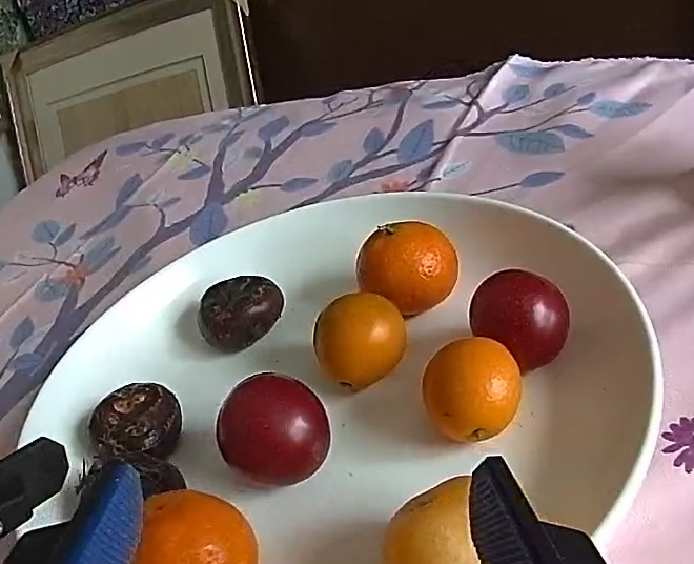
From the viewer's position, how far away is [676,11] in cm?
87.5

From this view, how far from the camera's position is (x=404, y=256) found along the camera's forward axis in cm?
27.9

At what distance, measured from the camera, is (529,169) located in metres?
0.381

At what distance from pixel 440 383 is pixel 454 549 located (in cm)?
7.1

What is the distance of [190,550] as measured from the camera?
0.569 ft

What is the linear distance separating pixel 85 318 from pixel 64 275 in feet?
0.260

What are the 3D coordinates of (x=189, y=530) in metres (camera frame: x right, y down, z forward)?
(-0.046, 0.073, 0.177)

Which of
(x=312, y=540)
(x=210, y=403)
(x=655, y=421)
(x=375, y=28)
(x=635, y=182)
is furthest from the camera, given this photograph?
(x=375, y=28)

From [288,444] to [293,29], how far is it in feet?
3.434

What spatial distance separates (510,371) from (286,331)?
12.6 centimetres

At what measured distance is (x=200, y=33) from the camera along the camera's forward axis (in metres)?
1.130

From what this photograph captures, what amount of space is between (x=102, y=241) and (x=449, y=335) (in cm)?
30.4

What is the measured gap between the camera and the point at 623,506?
0.525 feet

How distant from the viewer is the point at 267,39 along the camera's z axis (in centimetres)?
114.4

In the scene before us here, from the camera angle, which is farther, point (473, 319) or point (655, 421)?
point (473, 319)

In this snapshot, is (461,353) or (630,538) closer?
(630,538)

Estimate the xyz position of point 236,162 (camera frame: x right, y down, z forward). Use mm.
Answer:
(-87, -95, 504)

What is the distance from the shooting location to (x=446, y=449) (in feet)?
0.754

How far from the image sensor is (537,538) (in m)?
0.090

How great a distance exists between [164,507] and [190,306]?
0.524 feet

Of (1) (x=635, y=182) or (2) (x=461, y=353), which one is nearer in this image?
(2) (x=461, y=353)

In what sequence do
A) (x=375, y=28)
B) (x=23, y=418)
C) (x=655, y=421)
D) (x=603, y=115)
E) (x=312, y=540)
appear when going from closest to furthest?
1. (x=655, y=421)
2. (x=312, y=540)
3. (x=23, y=418)
4. (x=603, y=115)
5. (x=375, y=28)

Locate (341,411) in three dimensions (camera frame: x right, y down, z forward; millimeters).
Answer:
(-2, 53, 260)
